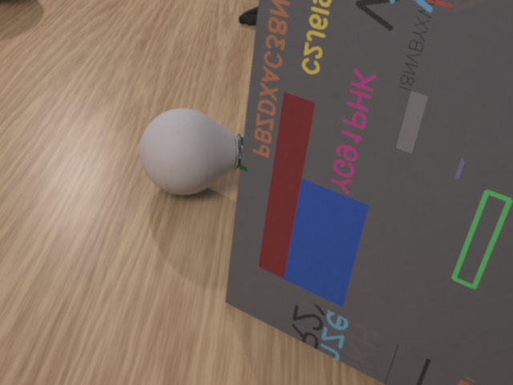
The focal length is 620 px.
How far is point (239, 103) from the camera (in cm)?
30.2
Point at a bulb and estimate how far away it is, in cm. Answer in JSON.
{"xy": [188, 151], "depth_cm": 21.2}
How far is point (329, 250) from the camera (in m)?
0.157
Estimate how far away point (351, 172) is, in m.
0.143
